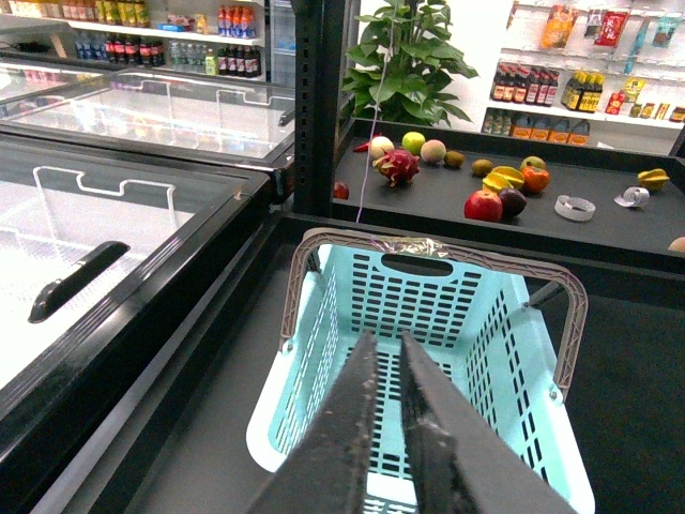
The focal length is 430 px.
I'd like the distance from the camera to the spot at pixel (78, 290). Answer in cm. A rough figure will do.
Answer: Looking through the camera, the spot at pixel (78, 290) is about 53 cm away.
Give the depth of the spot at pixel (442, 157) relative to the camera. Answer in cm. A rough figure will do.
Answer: The camera is separated from the spot at pixel (442, 157) by 147 cm.
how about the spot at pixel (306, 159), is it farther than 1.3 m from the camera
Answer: No
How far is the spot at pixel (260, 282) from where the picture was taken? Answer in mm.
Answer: Seen from the camera, the spot at pixel (260, 282) lies at a depth of 846 mm.
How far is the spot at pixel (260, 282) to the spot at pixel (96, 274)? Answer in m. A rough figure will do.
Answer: The distance separating the spot at pixel (260, 282) and the spot at pixel (96, 274) is roughly 0.33 m.
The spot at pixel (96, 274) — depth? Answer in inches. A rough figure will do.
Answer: From the lens, the spot at pixel (96, 274) is about 22 in away.
